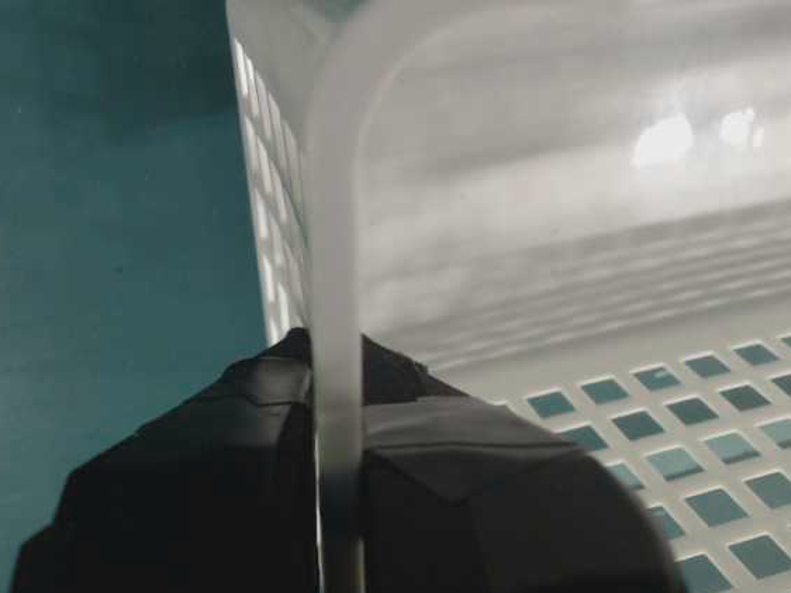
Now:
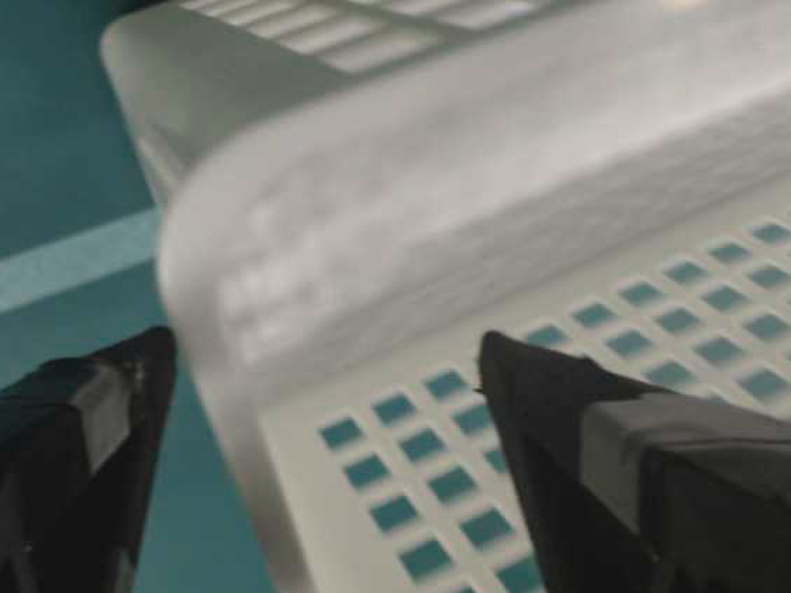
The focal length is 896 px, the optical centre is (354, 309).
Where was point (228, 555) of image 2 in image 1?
out of view
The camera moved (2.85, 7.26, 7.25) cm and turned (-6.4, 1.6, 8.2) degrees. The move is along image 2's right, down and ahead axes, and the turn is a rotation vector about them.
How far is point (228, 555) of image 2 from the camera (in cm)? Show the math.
In image 1: out of view, so can't triangulate
Depth by eye ≈ 27.2 cm
